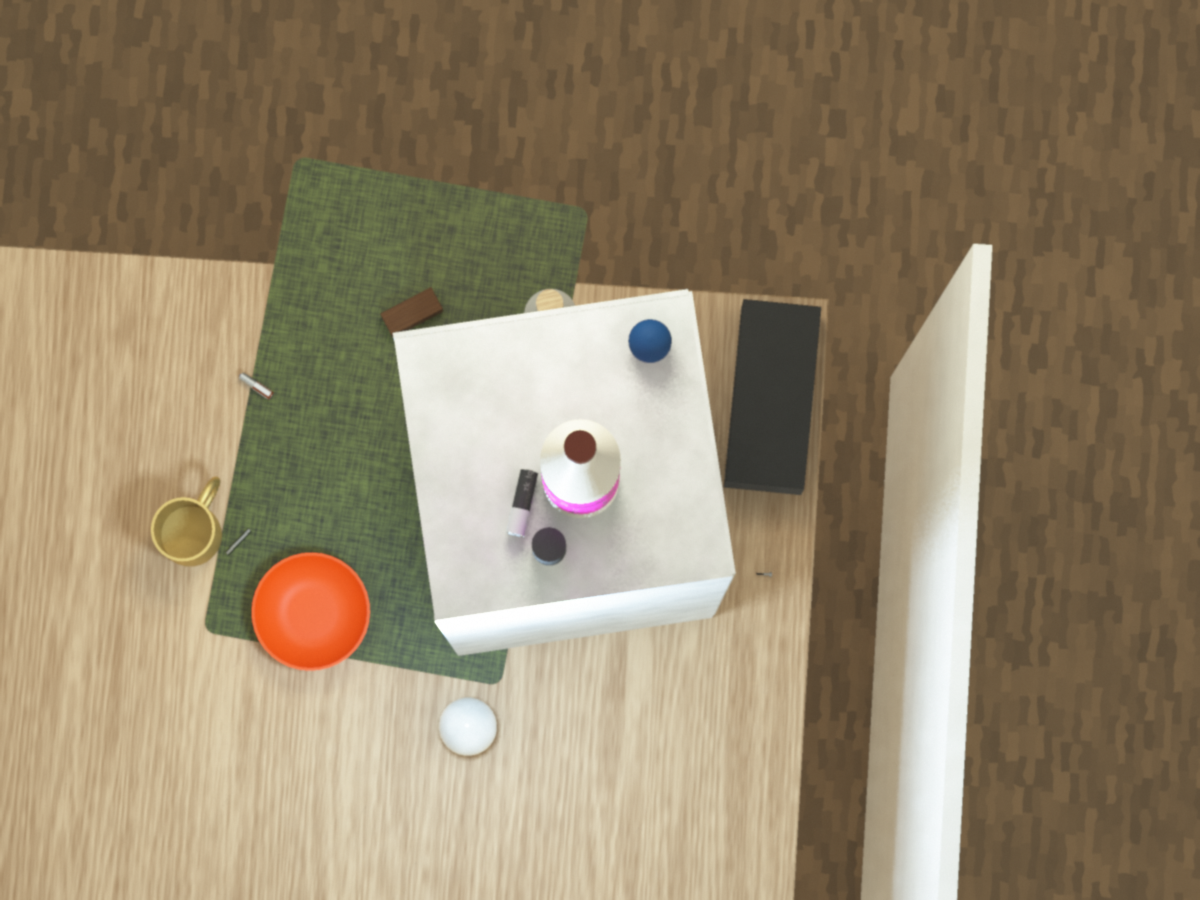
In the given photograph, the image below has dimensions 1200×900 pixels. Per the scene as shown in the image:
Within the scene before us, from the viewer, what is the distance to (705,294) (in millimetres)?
4263

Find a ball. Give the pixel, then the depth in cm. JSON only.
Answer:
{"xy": [467, 726], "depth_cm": 413.9}

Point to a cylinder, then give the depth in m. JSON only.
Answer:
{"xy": [549, 546], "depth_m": 3.551}

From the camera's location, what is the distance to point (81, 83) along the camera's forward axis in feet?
16.453

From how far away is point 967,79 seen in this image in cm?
501.8

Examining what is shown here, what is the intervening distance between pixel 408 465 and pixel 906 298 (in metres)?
1.011

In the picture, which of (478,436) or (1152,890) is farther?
(1152,890)

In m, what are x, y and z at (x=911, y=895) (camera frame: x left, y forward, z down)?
(-0.354, 4.124, 0.506)

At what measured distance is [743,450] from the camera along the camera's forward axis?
4171 mm

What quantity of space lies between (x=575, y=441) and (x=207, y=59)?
186.6cm

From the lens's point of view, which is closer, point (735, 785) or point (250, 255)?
point (735, 785)

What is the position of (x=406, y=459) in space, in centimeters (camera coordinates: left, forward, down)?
(22.6, 423.9, 1.1)

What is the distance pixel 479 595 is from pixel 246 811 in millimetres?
721

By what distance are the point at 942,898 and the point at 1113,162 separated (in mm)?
1516

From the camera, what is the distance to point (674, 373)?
3618 millimetres

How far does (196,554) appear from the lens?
4.222 m

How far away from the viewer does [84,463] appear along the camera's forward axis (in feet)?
13.908

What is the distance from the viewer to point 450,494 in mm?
3604

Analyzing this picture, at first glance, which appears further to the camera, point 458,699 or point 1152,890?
point 1152,890
